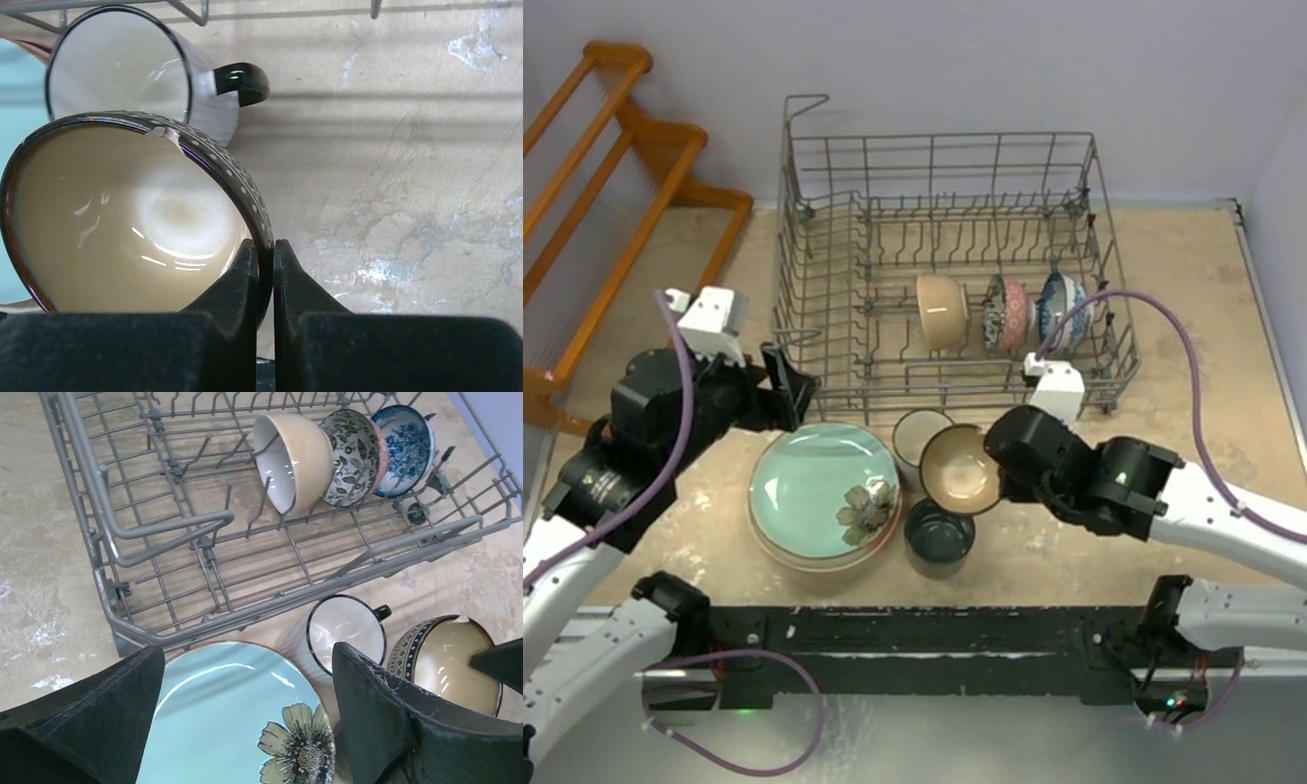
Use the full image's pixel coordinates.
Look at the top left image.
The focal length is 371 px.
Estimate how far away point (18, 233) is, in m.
0.151
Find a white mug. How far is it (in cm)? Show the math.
Location: (132, 72)
Edges: (51, 55), (267, 90)
Size in the image = √((267 − 51)² + (90 − 55)²) = 219 px
Physical size ≈ 12.1 cm
Distance = focal length × physical size ÷ size in the image = 371 × 12.1 ÷ 219 = 20.5 cm
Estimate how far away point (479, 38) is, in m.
0.241
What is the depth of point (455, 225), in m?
0.262
